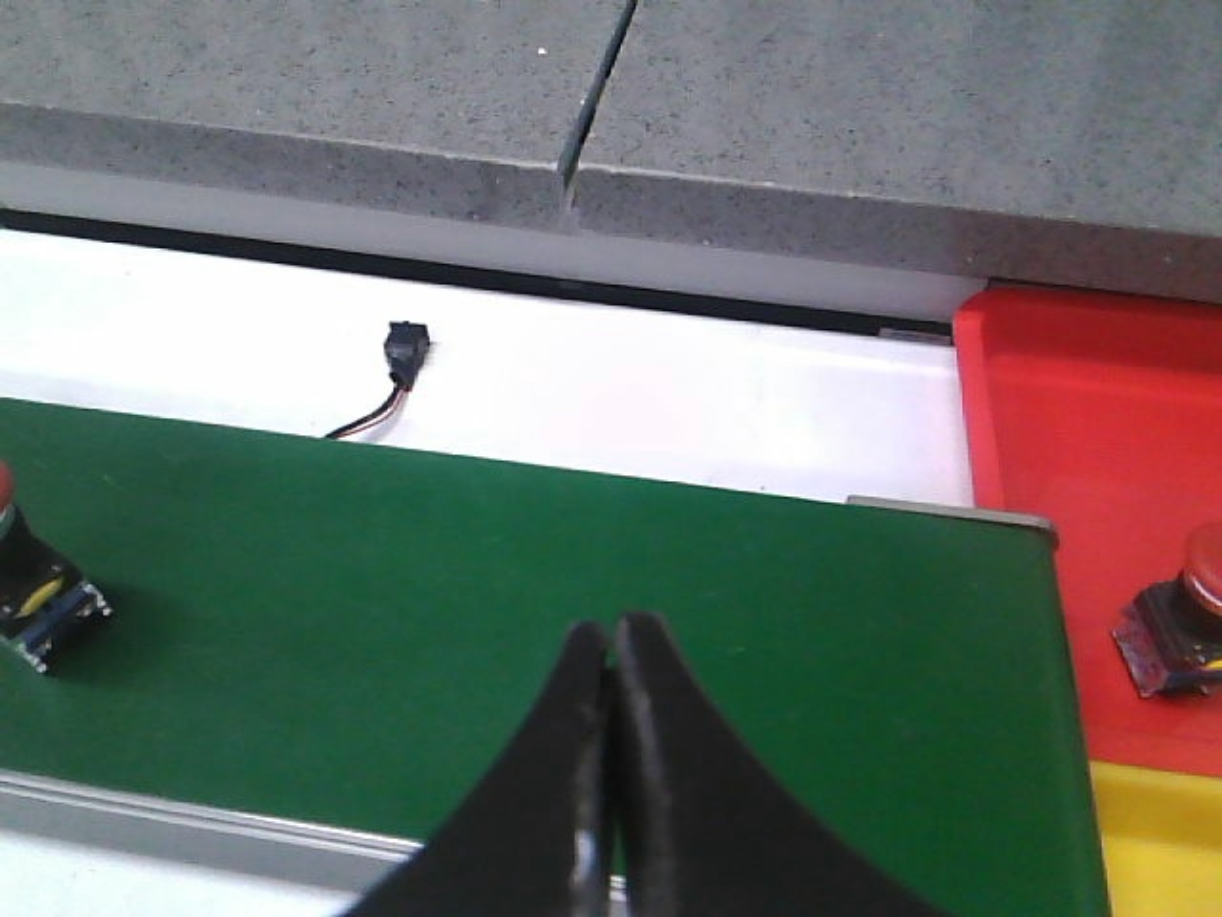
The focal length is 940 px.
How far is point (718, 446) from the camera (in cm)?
47.1
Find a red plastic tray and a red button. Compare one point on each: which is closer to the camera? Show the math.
Red plastic tray: pixel (1093, 392), depth ≈ 49.2 cm
Red button: pixel (1203, 558), depth ≈ 34.0 cm
Depths: 34.0 < 49.2
Closer to the camera: red button
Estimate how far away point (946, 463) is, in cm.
46.4
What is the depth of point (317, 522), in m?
0.359
